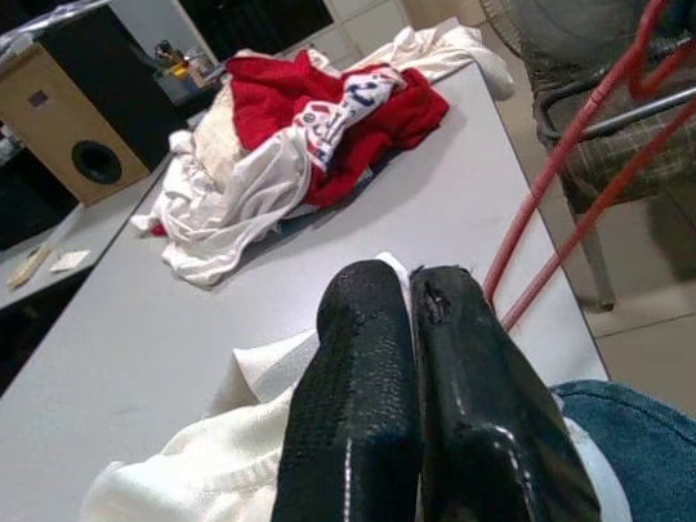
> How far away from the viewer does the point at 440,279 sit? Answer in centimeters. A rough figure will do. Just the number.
9
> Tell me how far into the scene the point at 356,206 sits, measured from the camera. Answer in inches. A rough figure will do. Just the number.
24
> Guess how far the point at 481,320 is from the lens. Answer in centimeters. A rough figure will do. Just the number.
7
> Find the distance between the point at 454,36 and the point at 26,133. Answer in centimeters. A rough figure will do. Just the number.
92
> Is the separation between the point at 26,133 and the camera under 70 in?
yes
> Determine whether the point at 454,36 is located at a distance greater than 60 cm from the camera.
yes
